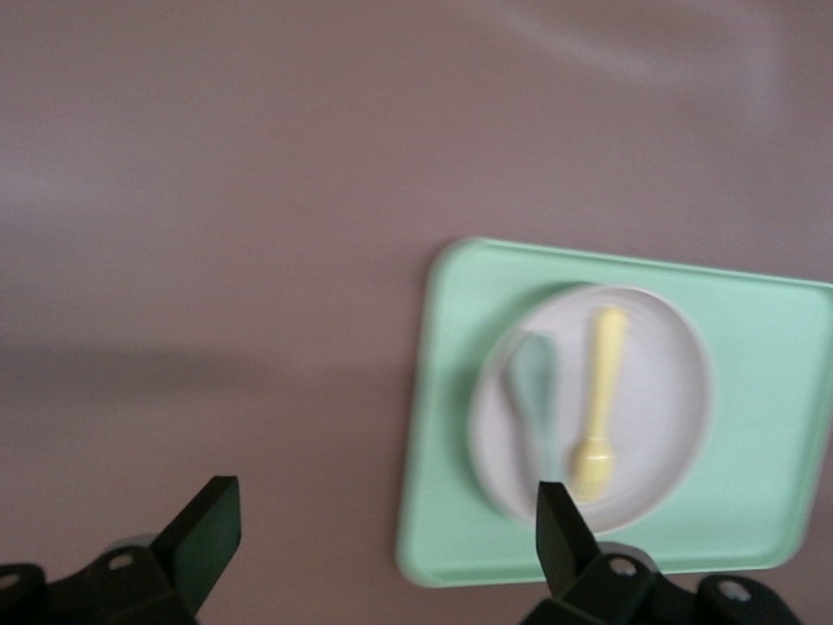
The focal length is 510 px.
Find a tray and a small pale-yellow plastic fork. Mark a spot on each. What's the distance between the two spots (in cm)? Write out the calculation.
Tray: pixel (736, 514), depth ≈ 44.7 cm
Small pale-yellow plastic fork: pixel (594, 456), depth ≈ 38.7 cm
Offset across the image ≈ 16.4 cm
Depth offset = 44.7 - 38.7 = 6.0 cm
Total distance = √(offset across the image² + depth offset²) = √(16.4² + 6.0²) = 17.5 cm
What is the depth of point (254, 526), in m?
0.351
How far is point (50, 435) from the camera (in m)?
0.312
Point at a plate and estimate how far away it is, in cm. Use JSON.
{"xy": [664, 389], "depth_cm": 40.3}
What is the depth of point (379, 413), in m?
0.359
